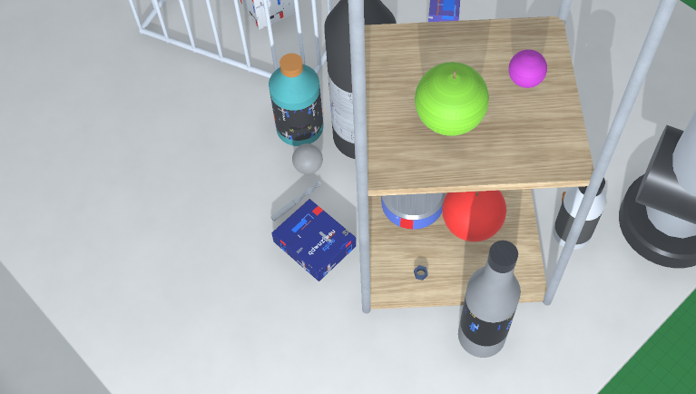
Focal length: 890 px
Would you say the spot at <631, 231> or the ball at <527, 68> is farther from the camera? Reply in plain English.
Given the spot at <631, 231> and the ball at <527, 68>, the farther one from the lens is the spot at <631, 231>.
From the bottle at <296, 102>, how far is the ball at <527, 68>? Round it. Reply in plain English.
The Euclidean distance from the bottle at <296, 102> to the ball at <527, 68> measures 37 cm.
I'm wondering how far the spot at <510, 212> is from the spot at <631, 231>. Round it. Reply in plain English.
From the spot at <631, 231> to the spot at <510, 212> it is 16 cm.
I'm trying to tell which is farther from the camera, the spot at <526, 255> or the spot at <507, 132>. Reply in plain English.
Between the spot at <526, 255> and the spot at <507, 132>, the object deeper in the scene is the spot at <526, 255>.
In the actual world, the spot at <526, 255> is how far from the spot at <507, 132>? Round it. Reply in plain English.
The Euclidean distance from the spot at <526, 255> to the spot at <507, 132> measures 30 cm.
